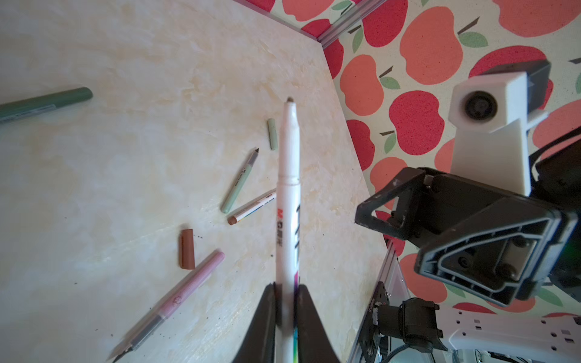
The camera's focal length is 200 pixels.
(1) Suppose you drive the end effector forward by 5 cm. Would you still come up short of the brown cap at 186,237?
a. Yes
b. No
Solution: a
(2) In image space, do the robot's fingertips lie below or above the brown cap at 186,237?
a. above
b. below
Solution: b
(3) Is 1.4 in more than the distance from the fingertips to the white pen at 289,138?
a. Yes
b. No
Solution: b
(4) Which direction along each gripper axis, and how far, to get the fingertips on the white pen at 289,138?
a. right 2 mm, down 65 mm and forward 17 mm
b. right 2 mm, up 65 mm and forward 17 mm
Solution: b
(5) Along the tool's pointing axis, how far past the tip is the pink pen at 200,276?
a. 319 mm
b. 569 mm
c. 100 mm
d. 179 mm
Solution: c
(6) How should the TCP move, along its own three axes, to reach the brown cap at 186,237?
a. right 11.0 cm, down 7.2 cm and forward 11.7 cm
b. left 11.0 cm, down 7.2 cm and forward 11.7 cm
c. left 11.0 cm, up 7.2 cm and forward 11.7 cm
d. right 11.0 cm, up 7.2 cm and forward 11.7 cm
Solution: b
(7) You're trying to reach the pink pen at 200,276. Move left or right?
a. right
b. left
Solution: b
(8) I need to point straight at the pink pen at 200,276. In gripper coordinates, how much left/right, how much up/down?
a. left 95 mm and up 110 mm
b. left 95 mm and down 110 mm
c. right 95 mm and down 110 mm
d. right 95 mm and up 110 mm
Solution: b
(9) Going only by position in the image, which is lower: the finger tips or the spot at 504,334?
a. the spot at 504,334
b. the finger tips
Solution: a
